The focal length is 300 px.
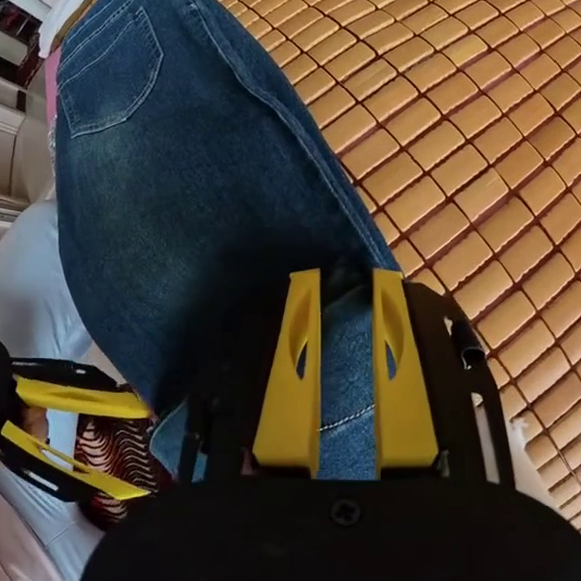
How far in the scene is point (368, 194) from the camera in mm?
160

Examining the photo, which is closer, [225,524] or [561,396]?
[225,524]

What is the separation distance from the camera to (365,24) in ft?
0.53

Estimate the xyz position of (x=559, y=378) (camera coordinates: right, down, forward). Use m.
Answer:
(0.141, 0.050, 0.117)

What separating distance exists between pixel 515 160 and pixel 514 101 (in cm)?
4.3

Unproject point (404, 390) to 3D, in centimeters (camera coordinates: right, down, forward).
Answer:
(2.8, 2.5, 7.0)

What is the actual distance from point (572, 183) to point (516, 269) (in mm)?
67

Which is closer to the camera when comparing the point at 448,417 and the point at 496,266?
the point at 448,417

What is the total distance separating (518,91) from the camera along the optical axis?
0.417ft

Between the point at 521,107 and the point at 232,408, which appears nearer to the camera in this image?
the point at 232,408

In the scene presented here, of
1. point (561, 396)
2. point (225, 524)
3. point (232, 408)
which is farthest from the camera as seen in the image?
point (561, 396)

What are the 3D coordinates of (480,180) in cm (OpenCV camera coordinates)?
(10.2, -6.0, 13.7)

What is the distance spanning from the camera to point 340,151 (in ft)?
0.54

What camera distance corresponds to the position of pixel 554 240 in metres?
0.12

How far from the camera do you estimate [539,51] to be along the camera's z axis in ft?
0.39

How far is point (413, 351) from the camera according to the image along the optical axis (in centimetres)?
7.9

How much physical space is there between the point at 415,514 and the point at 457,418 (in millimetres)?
27

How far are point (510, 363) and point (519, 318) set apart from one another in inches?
0.98

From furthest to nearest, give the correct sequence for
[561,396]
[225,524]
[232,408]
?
[561,396], [232,408], [225,524]

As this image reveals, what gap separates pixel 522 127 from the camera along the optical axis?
127 millimetres

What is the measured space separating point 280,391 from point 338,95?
0.17m

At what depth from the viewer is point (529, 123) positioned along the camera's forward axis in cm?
12.6
